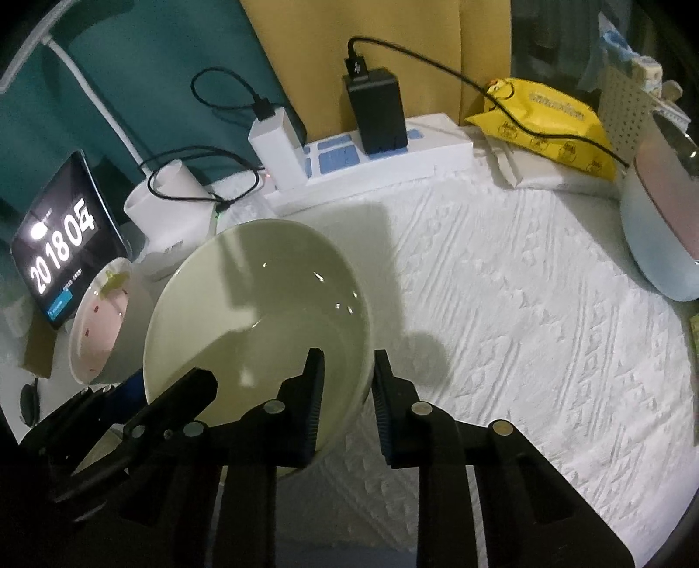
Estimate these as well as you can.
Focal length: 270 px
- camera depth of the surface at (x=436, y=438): 6cm
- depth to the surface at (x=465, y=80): 12cm
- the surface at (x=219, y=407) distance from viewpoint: 13cm
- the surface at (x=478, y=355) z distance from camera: 13cm
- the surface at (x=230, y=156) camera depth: 26cm
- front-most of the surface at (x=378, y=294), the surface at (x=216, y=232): the surface at (x=378, y=294)
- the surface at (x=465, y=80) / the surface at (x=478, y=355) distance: 17cm
